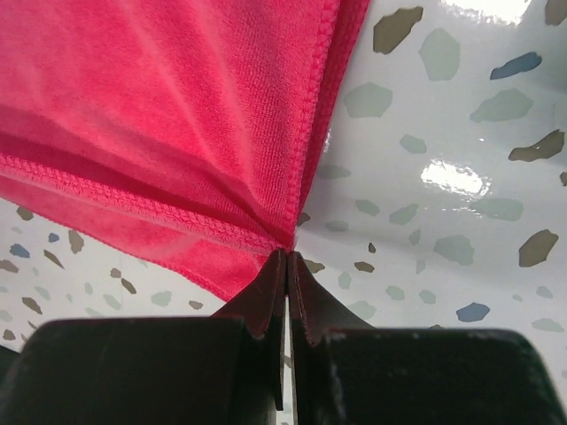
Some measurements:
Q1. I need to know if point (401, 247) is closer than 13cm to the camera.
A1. no

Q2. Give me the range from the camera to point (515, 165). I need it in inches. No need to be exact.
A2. It's 6in away.

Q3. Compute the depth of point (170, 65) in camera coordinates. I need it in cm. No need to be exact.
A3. Looks like 15cm.

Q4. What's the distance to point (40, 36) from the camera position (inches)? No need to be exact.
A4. Somewhere near 6in.

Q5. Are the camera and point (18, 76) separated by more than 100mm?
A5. yes

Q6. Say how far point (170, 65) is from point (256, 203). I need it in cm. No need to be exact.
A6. Around 7cm, point to point.

